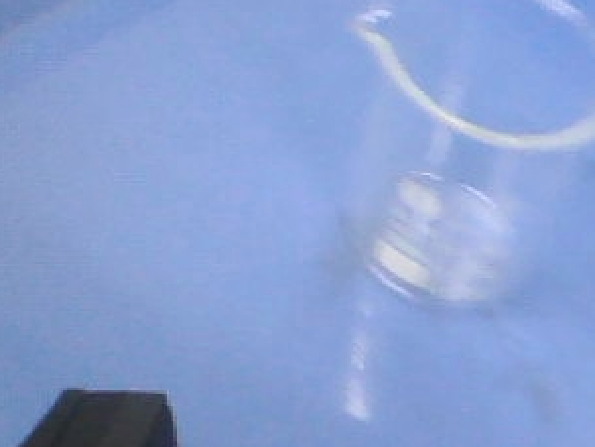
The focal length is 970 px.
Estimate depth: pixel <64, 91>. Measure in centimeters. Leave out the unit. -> 24.4
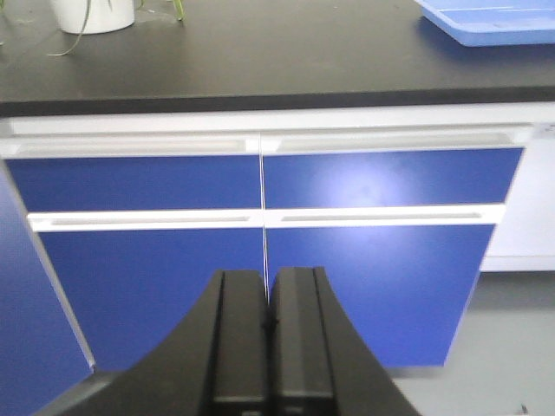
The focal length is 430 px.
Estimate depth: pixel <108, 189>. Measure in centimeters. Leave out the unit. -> 66.5
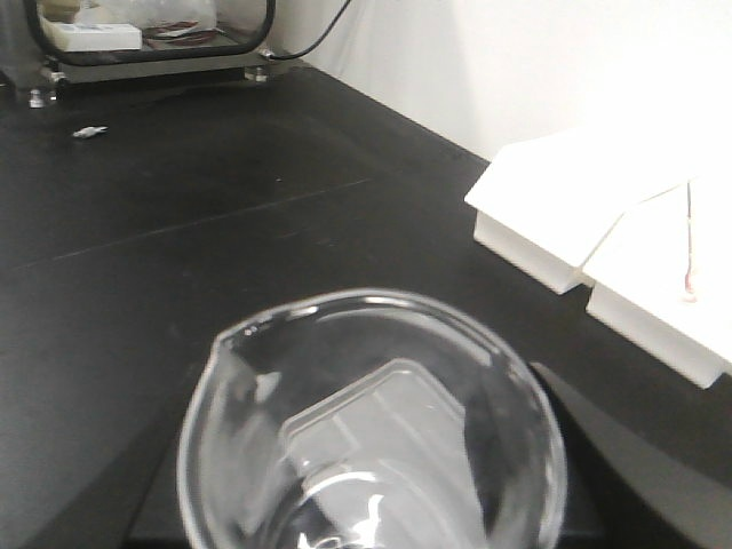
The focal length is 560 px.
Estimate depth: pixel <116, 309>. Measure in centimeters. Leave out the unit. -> 51.6
